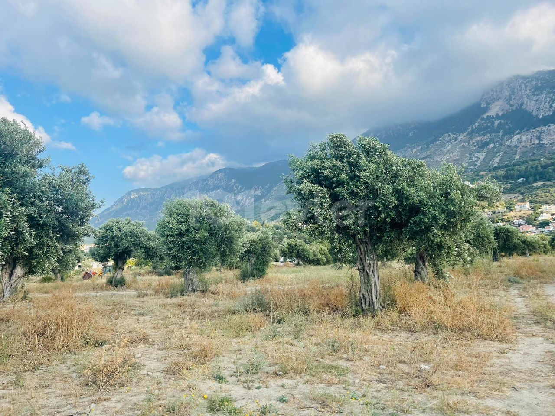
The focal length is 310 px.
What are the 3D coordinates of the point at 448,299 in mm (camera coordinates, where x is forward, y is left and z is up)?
(11727, -6559, -3516)

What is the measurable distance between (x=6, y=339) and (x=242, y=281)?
2303cm

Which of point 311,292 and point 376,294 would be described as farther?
point 311,292

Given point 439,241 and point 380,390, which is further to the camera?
point 439,241

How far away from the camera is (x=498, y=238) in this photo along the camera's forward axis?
3975 centimetres

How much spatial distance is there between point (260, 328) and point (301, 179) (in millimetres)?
6072

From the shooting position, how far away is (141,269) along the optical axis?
55.6 metres

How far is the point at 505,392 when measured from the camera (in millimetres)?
5703

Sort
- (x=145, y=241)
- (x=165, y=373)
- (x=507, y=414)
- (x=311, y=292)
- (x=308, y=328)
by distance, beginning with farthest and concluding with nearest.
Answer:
(x=145, y=241) > (x=311, y=292) > (x=308, y=328) > (x=165, y=373) > (x=507, y=414)

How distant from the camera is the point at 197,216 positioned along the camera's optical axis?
22219 millimetres

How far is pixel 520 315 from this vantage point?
471 inches

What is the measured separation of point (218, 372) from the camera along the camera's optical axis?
7027 mm

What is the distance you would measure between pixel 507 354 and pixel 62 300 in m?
15.4

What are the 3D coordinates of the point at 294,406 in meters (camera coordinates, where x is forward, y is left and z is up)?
(5.39, -0.29, -3.50)

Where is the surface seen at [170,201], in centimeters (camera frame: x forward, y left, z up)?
(2384, 837, 49)

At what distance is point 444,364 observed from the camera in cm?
704

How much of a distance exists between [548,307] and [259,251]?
25.5m

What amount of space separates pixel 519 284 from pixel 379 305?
48.2 feet

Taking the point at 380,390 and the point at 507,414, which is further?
the point at 380,390

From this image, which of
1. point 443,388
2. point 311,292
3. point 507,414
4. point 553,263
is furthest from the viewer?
point 553,263

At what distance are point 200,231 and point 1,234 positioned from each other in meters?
11.2

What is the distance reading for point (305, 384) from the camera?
6.36m

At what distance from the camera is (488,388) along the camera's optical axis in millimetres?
5840
